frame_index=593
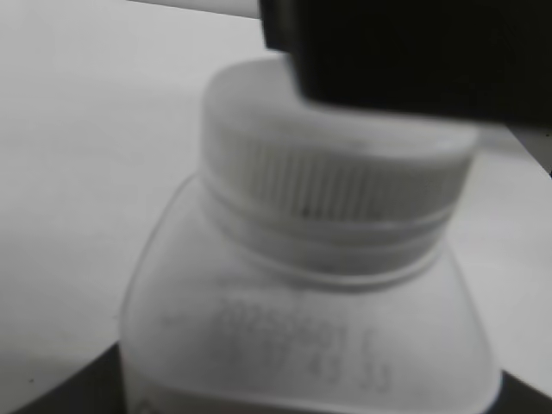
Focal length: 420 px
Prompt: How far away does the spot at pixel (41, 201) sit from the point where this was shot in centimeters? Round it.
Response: approximately 23 cm

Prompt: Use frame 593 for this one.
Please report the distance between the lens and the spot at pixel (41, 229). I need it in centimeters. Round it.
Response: approximately 21 cm

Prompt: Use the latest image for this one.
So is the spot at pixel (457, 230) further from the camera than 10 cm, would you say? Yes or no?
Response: yes

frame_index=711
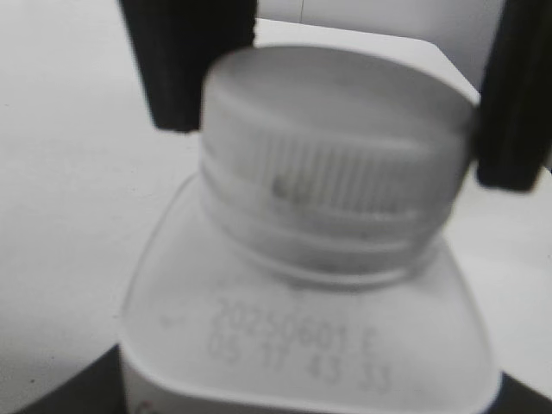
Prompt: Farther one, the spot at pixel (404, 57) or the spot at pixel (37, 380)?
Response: the spot at pixel (404, 57)

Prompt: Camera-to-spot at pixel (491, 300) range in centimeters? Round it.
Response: approximately 21 cm

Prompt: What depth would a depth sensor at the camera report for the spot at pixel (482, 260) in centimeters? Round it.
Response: approximately 24 cm

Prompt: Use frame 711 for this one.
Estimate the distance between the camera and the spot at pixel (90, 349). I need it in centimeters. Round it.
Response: approximately 17 cm

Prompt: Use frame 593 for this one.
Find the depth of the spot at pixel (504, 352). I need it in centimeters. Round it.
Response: approximately 19 cm

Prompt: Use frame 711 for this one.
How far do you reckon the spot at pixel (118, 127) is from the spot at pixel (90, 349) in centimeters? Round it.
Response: approximately 18 cm

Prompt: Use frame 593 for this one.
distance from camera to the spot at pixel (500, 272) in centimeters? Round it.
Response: approximately 23 cm

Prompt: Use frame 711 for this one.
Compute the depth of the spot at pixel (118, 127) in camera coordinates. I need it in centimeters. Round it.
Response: approximately 31 cm

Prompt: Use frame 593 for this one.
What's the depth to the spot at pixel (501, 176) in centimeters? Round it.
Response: approximately 32 cm

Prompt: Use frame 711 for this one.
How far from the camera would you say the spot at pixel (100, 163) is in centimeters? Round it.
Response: approximately 27 cm

